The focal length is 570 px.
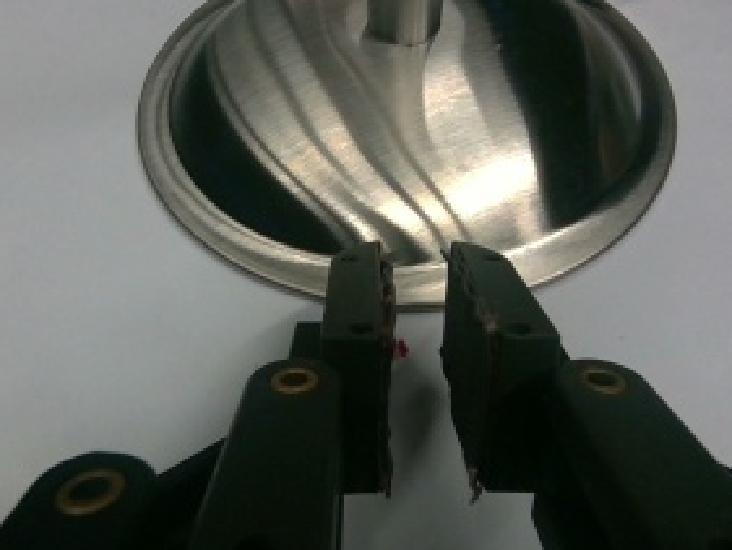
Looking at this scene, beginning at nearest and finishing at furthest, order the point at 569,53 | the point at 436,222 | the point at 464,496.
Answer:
1. the point at 464,496
2. the point at 436,222
3. the point at 569,53

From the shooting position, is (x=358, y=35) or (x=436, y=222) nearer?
(x=436, y=222)

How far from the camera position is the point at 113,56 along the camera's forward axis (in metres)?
0.175

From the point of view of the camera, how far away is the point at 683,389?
4.43 inches

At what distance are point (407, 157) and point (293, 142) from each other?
30 mm

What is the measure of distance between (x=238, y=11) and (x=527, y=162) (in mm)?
103

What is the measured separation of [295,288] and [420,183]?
1.56 inches

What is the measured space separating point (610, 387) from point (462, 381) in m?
0.023

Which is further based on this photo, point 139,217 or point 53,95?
point 53,95

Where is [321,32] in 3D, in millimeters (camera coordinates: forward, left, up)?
(166, 13, 72)

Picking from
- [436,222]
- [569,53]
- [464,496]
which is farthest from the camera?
[569,53]

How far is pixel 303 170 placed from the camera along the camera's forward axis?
140mm

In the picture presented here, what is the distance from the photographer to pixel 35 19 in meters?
0.187

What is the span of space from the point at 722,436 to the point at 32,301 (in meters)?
0.148

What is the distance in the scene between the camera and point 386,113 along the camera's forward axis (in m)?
0.147

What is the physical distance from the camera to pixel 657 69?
15.8 cm

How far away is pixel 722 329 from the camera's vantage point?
119mm

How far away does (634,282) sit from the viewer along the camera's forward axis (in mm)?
126

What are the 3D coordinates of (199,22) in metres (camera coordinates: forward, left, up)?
(0.177, 0.052, 0.079)

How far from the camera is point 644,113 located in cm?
14.9

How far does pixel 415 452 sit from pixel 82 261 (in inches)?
3.50

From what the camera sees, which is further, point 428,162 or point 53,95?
point 53,95

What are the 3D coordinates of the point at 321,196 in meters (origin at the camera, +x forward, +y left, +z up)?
(0.136, 0.011, 0.019)
